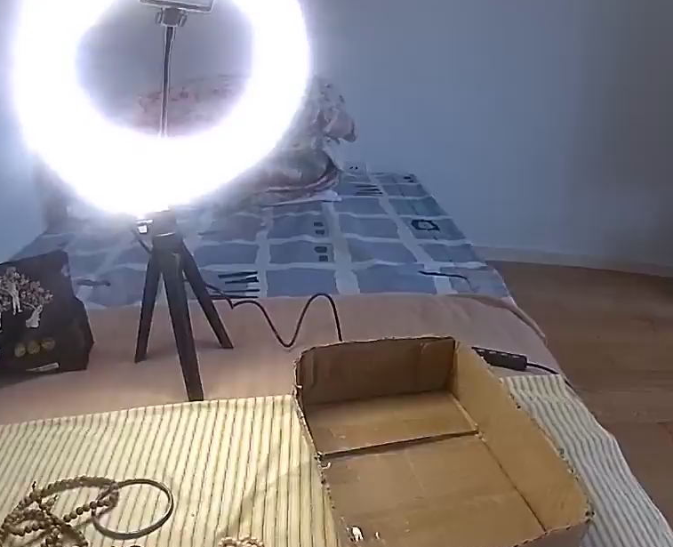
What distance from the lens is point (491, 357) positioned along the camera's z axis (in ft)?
2.019

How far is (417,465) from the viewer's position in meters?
0.440

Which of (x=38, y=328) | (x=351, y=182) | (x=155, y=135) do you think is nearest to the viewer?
(x=155, y=135)

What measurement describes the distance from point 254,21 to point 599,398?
42.07 inches

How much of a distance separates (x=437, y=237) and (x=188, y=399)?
0.718m

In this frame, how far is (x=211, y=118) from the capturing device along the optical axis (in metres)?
0.504

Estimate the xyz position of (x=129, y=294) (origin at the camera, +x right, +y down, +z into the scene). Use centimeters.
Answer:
(-32.3, 2.2, 81.8)

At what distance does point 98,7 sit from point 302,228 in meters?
0.756

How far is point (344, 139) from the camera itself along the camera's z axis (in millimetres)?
1319

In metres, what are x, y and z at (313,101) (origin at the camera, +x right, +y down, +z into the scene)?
(-0.054, -0.405, 1.237)

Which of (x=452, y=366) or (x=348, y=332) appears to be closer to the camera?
(x=452, y=366)

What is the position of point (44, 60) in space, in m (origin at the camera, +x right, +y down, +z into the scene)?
(-0.258, -0.211, 0.422)

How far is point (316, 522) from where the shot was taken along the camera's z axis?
383 mm

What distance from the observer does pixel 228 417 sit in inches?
20.04

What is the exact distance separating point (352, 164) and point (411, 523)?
1.553 meters

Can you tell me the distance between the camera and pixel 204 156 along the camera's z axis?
1.688ft

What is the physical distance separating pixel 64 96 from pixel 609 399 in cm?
119.4

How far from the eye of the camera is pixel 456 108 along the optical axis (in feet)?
5.782

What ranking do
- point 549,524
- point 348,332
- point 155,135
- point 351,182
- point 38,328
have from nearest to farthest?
point 549,524
point 155,135
point 38,328
point 348,332
point 351,182

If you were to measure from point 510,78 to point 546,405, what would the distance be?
1.484m

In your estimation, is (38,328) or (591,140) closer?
(38,328)

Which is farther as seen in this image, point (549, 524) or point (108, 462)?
point (108, 462)

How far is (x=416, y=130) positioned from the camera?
70.55 inches
